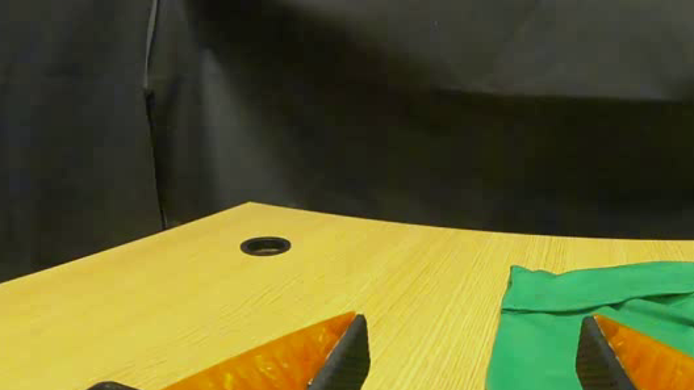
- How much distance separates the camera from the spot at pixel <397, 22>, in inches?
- approximately 18.9 inches
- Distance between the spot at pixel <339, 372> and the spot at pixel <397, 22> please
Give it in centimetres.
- approximately 47.4 centimetres
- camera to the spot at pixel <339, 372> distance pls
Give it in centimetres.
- approximately 11.9 centimetres
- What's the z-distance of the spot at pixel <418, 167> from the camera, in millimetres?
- approximately 534 millimetres
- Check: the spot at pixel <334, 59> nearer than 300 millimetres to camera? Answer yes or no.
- no
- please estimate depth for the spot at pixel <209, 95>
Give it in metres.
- approximately 0.677 metres
